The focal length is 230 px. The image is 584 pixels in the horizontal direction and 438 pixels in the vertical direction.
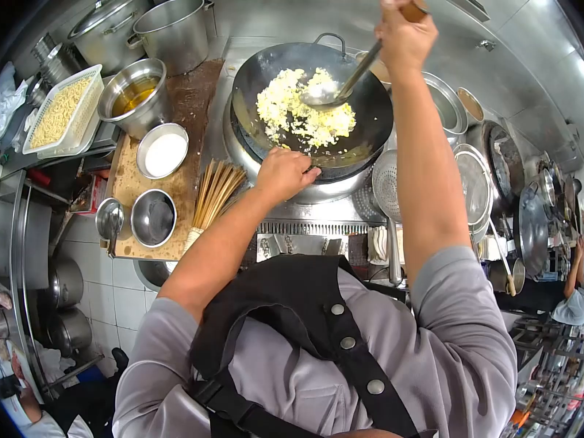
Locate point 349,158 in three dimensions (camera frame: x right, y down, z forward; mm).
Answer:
(154, -162, 575)

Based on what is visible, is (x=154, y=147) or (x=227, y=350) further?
(x=154, y=147)

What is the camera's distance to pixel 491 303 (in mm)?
155

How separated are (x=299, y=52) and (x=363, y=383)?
0.764 metres

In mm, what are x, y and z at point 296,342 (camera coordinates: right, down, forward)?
(4, 129, 210)

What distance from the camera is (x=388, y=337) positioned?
0.614 ft

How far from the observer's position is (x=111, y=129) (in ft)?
1.654

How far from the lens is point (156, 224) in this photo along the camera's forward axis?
51.6 centimetres

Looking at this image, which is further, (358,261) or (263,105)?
(358,261)

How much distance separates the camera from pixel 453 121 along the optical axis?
73.0cm

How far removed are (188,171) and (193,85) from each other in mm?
338

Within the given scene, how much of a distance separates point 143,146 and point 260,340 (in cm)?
61.4

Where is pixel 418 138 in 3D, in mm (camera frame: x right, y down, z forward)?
(157, -102, 236)

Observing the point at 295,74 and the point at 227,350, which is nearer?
the point at 227,350

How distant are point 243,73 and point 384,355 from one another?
646mm

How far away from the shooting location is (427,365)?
0.133 meters

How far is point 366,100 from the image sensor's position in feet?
1.942

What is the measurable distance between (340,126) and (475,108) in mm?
823

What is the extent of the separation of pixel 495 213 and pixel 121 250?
1.493 m

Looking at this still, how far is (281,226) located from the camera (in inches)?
27.21

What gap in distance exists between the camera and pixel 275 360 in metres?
0.187
